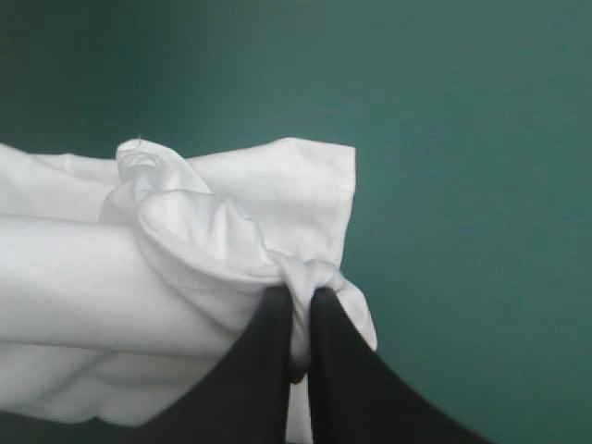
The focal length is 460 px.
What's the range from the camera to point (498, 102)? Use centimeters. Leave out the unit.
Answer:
25.3
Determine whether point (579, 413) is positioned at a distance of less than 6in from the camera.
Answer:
no
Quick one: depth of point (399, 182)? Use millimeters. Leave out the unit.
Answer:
248
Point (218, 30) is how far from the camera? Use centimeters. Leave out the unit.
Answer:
26.0
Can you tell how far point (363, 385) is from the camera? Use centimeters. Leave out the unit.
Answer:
7.5
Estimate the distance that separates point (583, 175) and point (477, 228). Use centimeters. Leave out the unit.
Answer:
6.4
